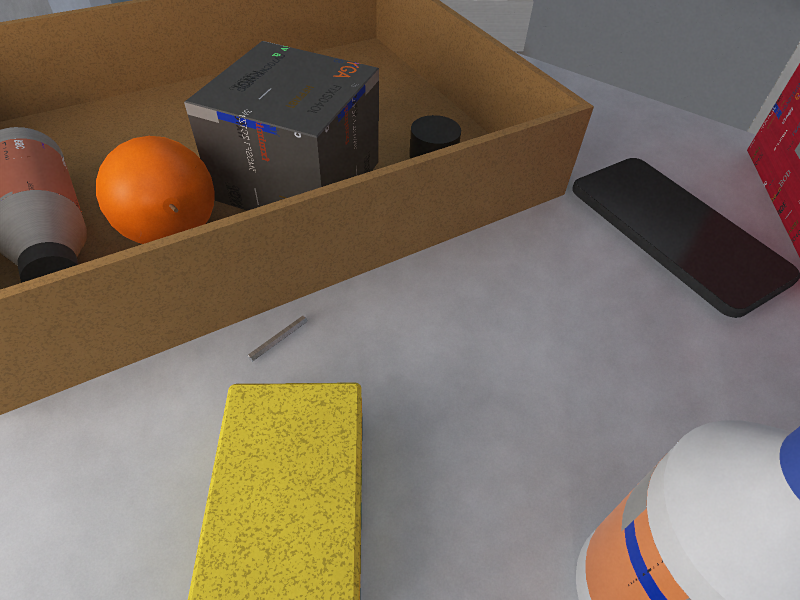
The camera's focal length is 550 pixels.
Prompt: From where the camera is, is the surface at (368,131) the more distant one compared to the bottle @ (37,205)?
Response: Yes.

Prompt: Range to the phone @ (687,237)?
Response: ~38.8 cm.

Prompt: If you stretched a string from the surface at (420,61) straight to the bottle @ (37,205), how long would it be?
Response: ~35.4 cm.

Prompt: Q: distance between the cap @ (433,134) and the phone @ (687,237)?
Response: ~20.0 cm.

